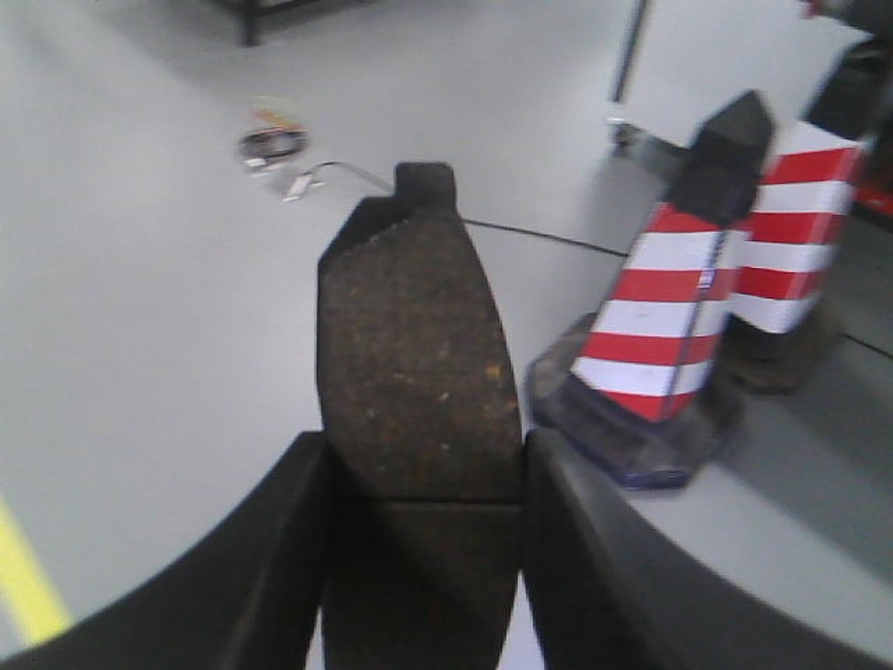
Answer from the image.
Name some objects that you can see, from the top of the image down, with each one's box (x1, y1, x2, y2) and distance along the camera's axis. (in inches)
red white striped post: [724, 40, 890, 391], 56.2 in
red white striped post: [529, 92, 772, 487], 49.2 in

